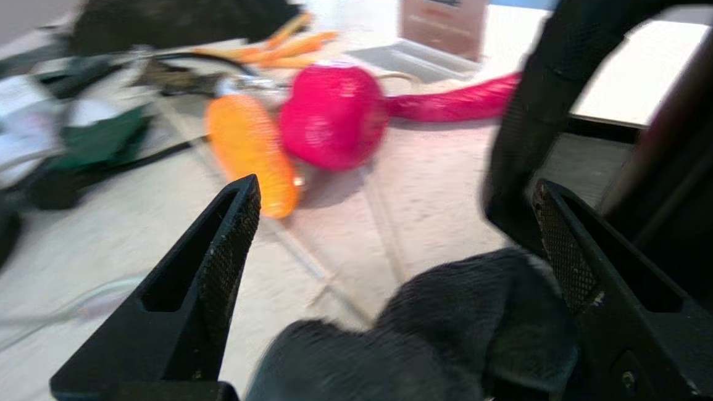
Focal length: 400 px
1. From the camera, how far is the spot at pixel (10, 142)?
36.7 centimetres
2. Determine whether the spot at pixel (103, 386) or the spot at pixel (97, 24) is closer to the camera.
the spot at pixel (103, 386)
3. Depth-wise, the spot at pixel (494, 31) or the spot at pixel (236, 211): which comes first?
the spot at pixel (236, 211)
